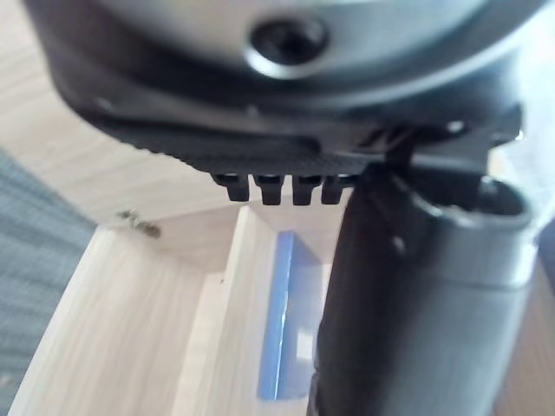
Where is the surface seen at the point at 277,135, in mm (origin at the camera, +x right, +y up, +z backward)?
(-2, 17, -51)

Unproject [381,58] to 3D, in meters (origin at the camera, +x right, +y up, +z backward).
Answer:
(0.014, 0.025, -0.039)

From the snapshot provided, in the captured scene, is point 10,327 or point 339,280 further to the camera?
point 10,327

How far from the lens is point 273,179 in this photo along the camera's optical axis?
0.390 ft

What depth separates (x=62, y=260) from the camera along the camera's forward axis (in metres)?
0.59

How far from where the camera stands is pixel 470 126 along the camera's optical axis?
4.5 centimetres

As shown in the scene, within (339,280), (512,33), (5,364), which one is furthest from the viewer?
(5,364)

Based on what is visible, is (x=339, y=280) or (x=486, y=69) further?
(x=339, y=280)

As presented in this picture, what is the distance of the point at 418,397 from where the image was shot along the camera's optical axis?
0.153 ft

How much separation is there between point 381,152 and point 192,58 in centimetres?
3.8

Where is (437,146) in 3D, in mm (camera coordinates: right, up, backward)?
(26, 13, -45)

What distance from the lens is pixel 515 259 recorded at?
0.125 feet

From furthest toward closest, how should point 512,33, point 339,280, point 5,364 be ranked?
point 5,364, point 339,280, point 512,33

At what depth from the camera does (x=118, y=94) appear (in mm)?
46

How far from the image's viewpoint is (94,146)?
0.44 metres

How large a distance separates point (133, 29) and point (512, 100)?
0.06 meters

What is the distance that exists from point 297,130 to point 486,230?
35 mm

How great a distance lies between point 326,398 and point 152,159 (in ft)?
1.55

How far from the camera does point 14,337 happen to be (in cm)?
50.2

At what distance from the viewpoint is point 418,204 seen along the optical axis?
4.3cm

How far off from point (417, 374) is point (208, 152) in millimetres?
64

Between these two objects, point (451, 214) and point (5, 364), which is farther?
point (5, 364)
